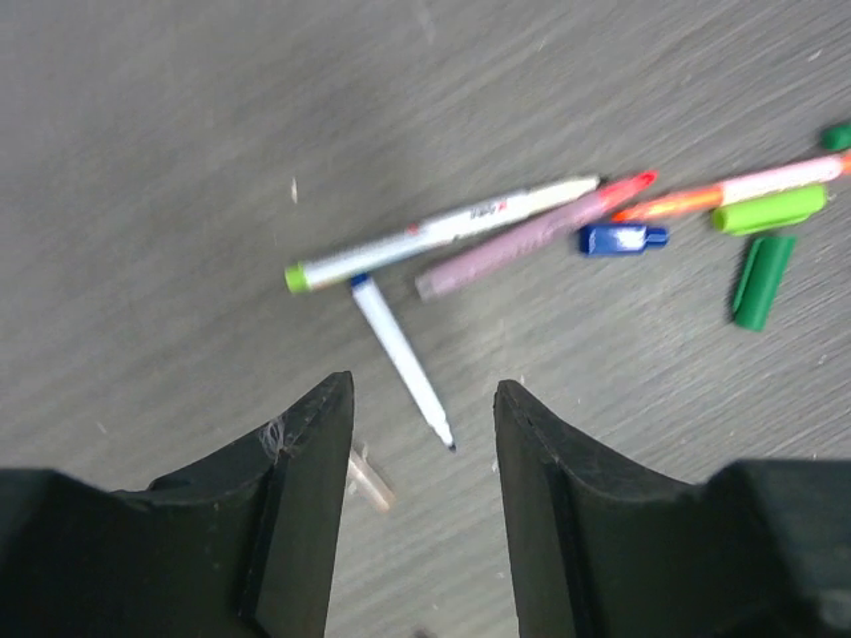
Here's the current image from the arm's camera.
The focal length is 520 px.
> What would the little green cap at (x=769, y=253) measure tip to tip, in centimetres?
4.0 cm
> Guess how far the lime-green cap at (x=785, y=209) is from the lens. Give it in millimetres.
208 mm
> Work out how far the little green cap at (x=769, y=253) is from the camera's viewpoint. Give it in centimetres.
21.4 cm
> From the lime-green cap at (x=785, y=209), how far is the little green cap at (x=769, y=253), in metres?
0.018 m
